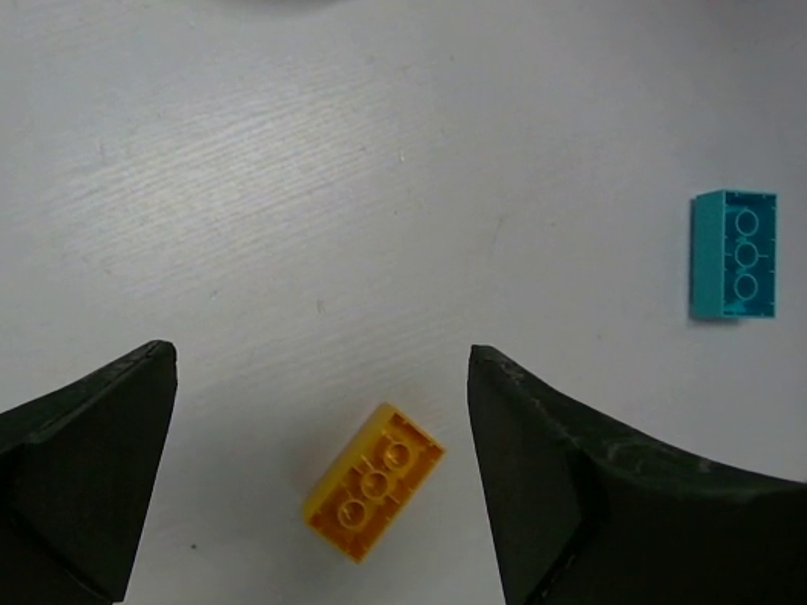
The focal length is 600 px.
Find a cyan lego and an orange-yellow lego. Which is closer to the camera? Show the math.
Cyan lego: pixel (735, 256), depth ≈ 29.7 cm
Orange-yellow lego: pixel (375, 483), depth ≈ 26.9 cm
Depths: 26.9 < 29.7
Closer: orange-yellow lego
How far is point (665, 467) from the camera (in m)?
0.074
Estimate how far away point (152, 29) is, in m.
0.273
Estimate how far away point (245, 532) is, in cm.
27.7
